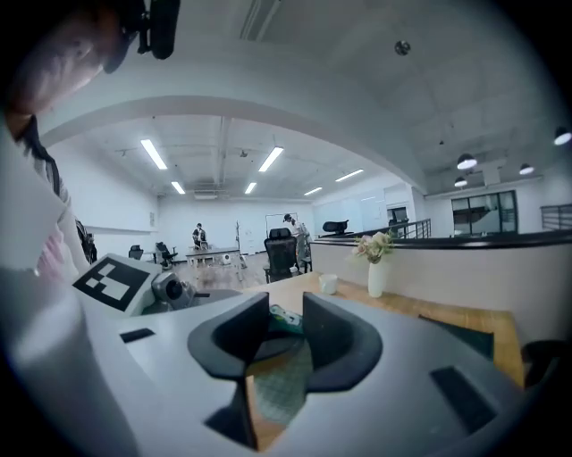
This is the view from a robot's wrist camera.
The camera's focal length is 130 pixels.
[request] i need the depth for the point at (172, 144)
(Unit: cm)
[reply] Approx. 247.2 centimetres
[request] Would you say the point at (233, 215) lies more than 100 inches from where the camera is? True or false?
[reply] True
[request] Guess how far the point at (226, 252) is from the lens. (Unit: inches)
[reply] Approx. 112.3 inches
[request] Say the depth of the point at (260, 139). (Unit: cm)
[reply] Approx. 298.1 centimetres
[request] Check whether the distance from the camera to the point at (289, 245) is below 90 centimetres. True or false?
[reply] False
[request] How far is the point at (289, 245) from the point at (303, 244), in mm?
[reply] Approx. 315 millimetres
